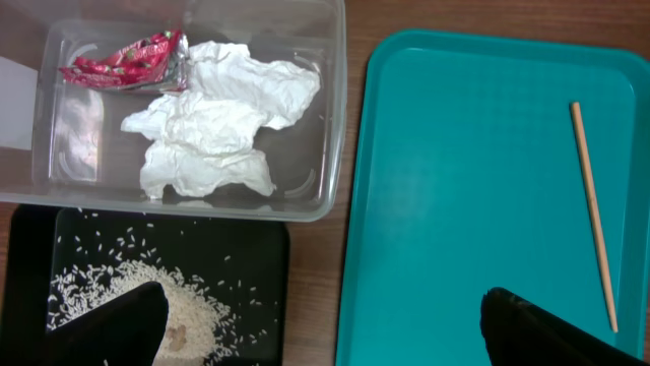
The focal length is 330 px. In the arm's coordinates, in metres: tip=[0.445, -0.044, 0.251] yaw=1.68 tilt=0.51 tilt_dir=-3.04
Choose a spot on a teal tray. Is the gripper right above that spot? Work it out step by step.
Teal tray: at (470, 224)
Where the gripper would land: (323, 228)
Gap right in the image: about 0.155 m
Gap up in the image: about 0.006 m
Image right, in the arm's axes = (cos(yaw), sin(yaw)) = (cos(1.68), sin(1.68)) = (-0.109, 0.994)
Image up, in the arm's axes = (-sin(yaw), cos(yaw)) = (-0.994, -0.109)
Move = gap right * image right + gap up * image up = 0.155 * (-0.109, 0.994) + 0.006 * (-0.994, -0.109) = (-0.023, 0.153) m
Goal = tip + move = (0.445, -0.044) + (-0.023, 0.153) = (0.422, 0.109) m
Distance to move = sqrt((-0.023)^2 + 0.153^2) = 0.155 m
Lined up (within 0.02 m)? 0.155 >= 0.02, so no
